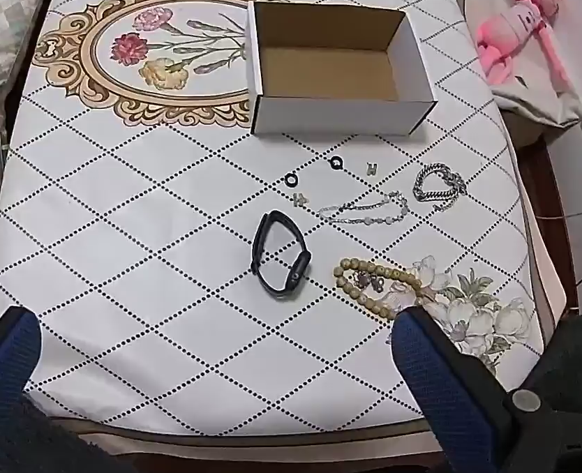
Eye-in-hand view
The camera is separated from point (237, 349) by 36.3cm.
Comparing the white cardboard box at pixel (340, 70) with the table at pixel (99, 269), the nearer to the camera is the table.
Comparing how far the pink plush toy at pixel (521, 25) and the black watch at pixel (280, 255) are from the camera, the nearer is the black watch.
